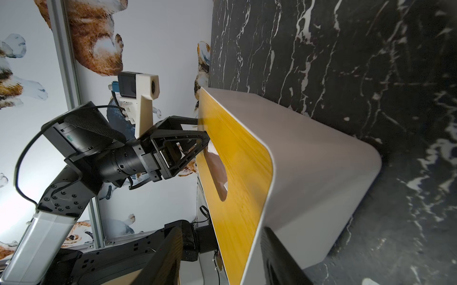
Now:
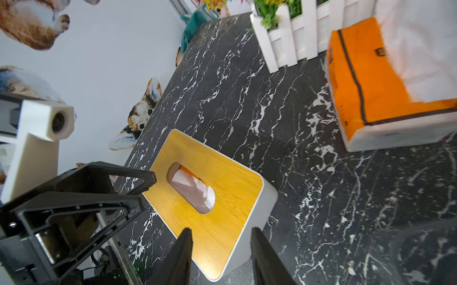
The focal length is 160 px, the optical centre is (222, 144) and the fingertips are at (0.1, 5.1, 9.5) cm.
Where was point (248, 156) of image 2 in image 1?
[299, 88]
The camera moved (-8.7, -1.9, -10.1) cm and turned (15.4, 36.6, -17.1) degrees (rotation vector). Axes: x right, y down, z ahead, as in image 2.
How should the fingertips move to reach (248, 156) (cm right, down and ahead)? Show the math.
Same point in image 1: (299, 88)
Lens distortion: small
Corrected for the turn = (299, 88) rotated by (-15.4, -36.6, 17.1) degrees = (196, 144)
Shift in x = 196 - 248 = -52 px
Pixels from centre = 196 - 222 = -26 px
Depth = (focal length · move right - pixels from centre · move ahead) / shift = (160 · (-8.7) - (-26) · (-10.1)) / (-52) = (-1392 - 262.6) / (-52) = -1654.6 / (-52) = 31.8 cm
Right of the camera ≈ 5.2 cm
Down from the camera ≈ 2.2 cm
Offset = (right, down, depth) - fingertips = (5.2, 2.2, 31.8) - (0.1, 5.1, 9.5) = (5.1, -2.9, 22.3) cm
Would the fingertips close on that exact spot? no
